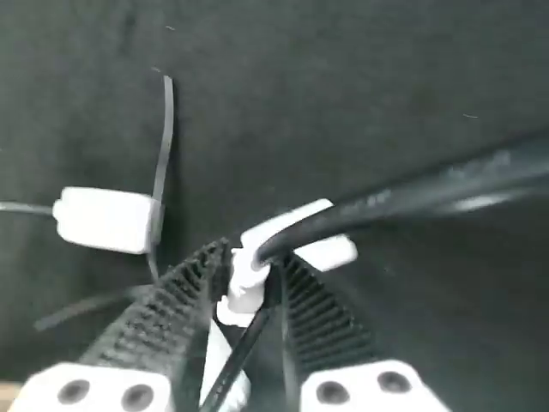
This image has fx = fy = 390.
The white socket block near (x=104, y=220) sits 20.7 centimetres from the camera.
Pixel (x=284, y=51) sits 21.1 centimetres from the camera.
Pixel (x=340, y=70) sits 20.5 centimetres from the camera.
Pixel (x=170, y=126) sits 21.9 centimetres from the camera.
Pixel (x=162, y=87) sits 22.1 centimetres from the camera.
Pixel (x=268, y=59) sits 21.2 centimetres from the camera.
